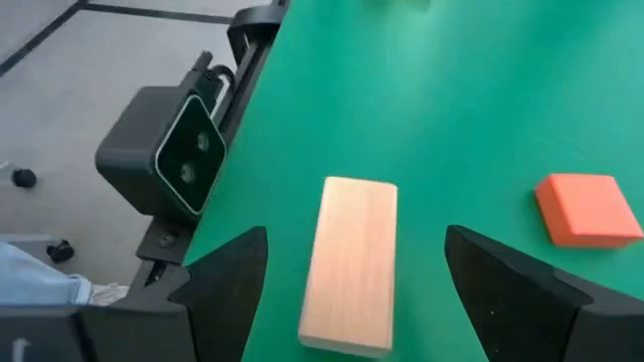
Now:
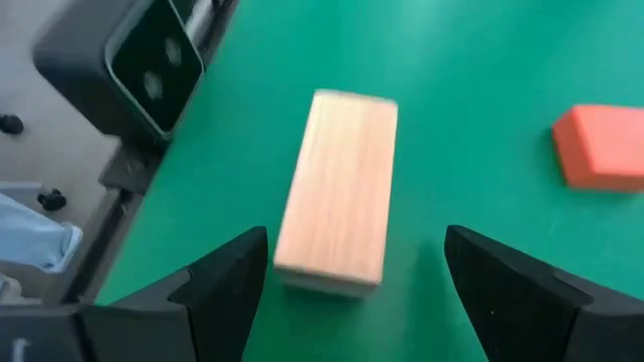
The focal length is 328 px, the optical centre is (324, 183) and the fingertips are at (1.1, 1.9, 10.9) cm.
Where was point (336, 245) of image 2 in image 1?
[350, 314]
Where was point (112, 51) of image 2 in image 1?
[158, 152]
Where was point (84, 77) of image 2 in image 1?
[133, 173]
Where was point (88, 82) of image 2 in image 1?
[136, 177]
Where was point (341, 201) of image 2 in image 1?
[353, 271]
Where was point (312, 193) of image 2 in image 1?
[329, 265]
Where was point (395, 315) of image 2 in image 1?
out of view
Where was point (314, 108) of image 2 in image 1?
[326, 193]
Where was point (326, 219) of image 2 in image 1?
[341, 289]
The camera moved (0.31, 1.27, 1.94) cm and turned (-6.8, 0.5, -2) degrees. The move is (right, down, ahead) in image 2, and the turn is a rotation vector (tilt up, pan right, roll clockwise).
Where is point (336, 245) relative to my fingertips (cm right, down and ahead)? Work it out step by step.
In image 1: (350, 314)
Lens distortion: small
With the camera's turn undone = (350, 314) rotated by (6.8, -0.5, 2) degrees = (342, 271)
Disparity in y = 271 − 245 = 26 px
Pixels from centre = 271 − 183 = 88 px
Depth = (focal length × move down − pixels from centre × move ahead) ÷ disparity = (328 × 1.27 − 88 × 1.94) ÷ 26 = (416.56 − 170.72) ÷ 26 = 245.84 ÷ 26 = 9.5 cm
Right of the camera = (x − centre x) × depth ÷ focal length = (336 − 324) × 9.5 ÷ 328 = 0.3 cm
Down from the camera = (y − centre y) × depth ÷ focal length = (245 − 183) × 9.5 ÷ 328 = 1.8 cm
Offset = (right, down, depth) − fingertips = (0.3, 1.8, 9.5) − (1.1, 1.9, 10.9) = (-0.8, -0.1, -1.4) cm
Is that point where the fingertips would close? yes
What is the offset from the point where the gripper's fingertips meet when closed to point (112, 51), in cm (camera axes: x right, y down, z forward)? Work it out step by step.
In image 1: (158, 152)
Lens distortion: small
With the camera's turn undone = (158, 152) rotated by (6.8, -0.5, 2) degrees = (153, 106)
Disparity in y = 106 − 51 = 55 px
Pixels from centre = 106 − 183 = -77 px
Depth = (focal length × move down − pixels from centre × move ahead) ÷ disparity = (328 × 1.27 − (-77) × 1.94) ÷ 55 = (416.56 − (-149.38)) ÷ 55 = 565.94 ÷ 55 = 10.3 cm
Right of the camera ≈ -6.8 cm
Down from the camera ≈ -4.2 cm
Offset = (right, down, depth) − fingertips = (-6.8, -4.2, 10.3) − (1.1, 1.9, 10.9) = (-7.9, -6.1, -0.6) cm
Is that point where the fingertips would close? no
